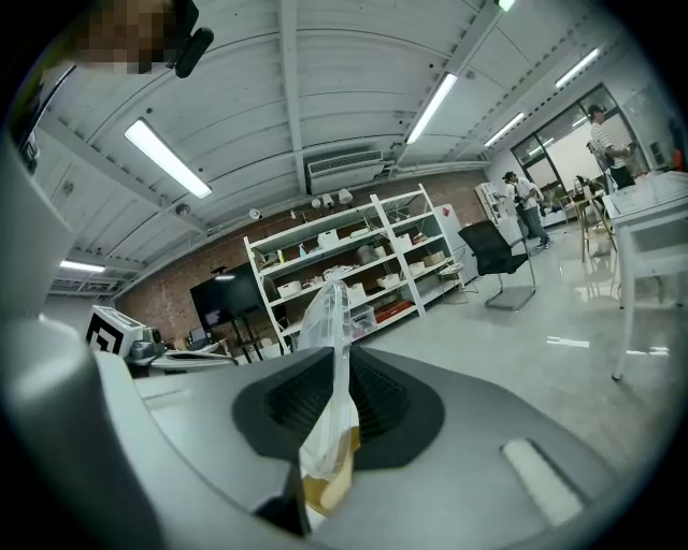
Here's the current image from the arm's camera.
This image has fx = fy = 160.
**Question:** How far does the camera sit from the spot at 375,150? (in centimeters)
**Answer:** 225.3

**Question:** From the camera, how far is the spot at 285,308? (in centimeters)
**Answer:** 241.2

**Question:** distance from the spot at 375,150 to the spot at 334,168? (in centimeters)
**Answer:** 74.7

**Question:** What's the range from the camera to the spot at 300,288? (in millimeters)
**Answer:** 2060

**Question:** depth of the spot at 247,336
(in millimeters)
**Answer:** 2266

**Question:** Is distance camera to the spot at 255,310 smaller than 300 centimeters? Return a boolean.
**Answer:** true

